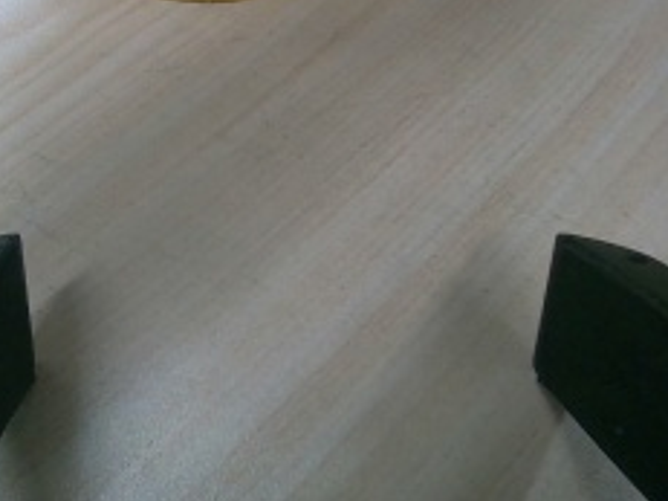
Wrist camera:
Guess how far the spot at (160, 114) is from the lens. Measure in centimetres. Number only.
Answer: 12.0
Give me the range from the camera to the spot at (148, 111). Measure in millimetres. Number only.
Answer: 120
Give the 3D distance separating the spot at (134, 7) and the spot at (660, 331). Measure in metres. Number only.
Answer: 0.116
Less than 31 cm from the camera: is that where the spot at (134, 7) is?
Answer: Yes
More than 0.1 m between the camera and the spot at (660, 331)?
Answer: No
